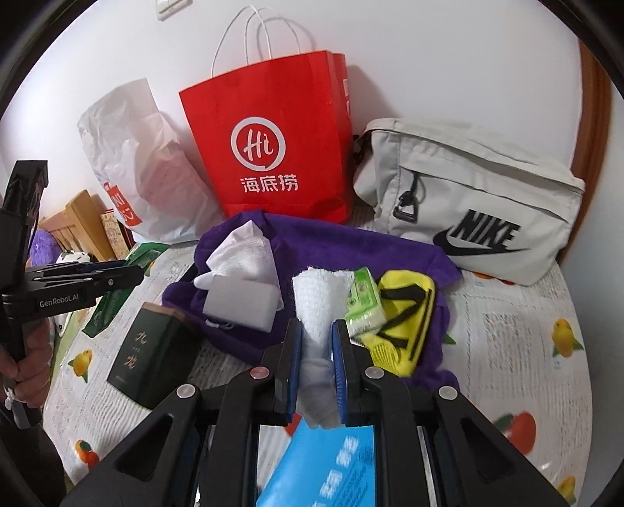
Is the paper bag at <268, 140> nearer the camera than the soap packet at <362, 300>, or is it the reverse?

The soap packet is the nearer one.

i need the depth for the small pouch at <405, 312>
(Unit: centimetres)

Roughly 22.6 cm.

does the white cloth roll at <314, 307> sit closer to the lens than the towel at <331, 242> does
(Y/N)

Y.

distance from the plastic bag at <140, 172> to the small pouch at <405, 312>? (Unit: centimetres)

That's roughly 42.2 cm.

